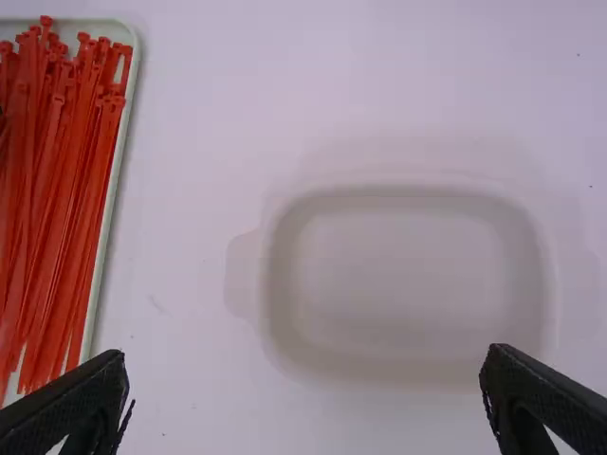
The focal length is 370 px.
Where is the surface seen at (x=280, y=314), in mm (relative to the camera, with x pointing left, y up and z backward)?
(19, -64, -291)

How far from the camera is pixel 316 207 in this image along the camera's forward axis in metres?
0.299

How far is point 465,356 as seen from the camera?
26.9 centimetres

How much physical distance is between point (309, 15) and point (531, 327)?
0.307m

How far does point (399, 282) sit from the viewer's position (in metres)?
0.282

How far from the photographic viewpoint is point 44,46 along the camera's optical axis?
0.343m

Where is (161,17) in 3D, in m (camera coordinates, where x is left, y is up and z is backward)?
(0.134, 0.201, -0.345)

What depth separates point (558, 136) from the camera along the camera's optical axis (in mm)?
285

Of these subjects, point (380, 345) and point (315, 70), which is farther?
point (315, 70)

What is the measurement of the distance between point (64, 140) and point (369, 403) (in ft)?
1.123

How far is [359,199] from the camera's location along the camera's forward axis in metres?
0.293

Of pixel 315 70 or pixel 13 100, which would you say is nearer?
pixel 315 70

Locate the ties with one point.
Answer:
[58, 179]

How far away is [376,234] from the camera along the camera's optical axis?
290 millimetres

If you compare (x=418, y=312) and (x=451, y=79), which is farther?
(x=451, y=79)

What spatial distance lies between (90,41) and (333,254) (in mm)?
298

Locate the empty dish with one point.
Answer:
(402, 275)

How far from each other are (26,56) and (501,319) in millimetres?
474

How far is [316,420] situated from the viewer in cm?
27.8
